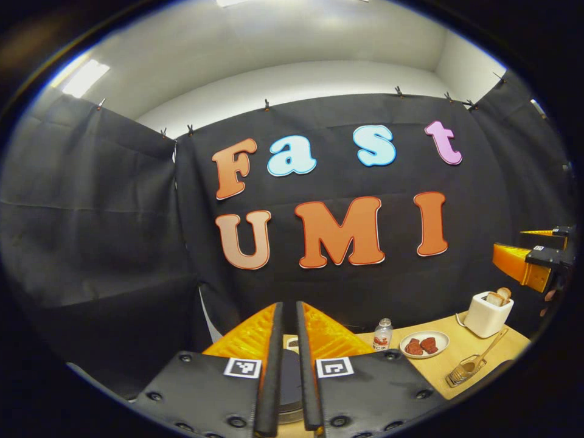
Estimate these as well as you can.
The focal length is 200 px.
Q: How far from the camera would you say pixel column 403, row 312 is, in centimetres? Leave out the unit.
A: 59.5
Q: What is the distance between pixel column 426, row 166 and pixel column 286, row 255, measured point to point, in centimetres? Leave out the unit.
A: 72.8
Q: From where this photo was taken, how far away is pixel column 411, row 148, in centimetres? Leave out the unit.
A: 65.1
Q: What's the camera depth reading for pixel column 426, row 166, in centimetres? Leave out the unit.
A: 61.3
